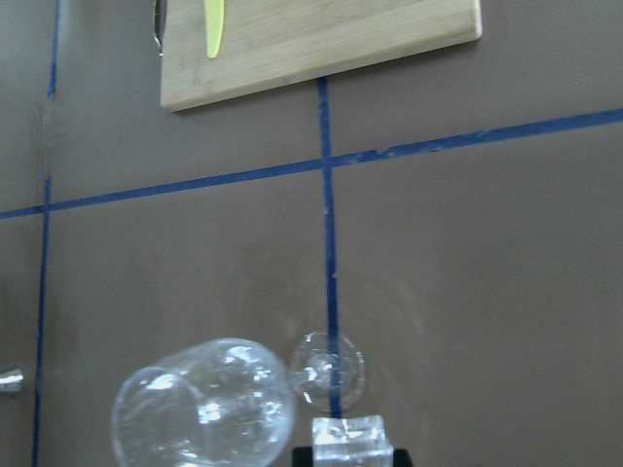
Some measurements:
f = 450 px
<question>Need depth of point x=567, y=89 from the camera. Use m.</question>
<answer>Roughly 0.335 meters from the viewpoint.</answer>
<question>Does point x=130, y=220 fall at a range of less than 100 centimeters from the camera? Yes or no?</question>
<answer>Yes.</answer>
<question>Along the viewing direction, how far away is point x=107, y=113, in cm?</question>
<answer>Looks like 55.6 centimeters.</answer>
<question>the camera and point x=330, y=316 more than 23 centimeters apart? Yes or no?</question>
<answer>Yes.</answer>
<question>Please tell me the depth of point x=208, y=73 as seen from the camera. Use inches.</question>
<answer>Depth: 18.4 inches.</answer>
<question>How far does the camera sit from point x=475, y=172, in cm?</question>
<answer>35.7 centimeters from the camera.</answer>
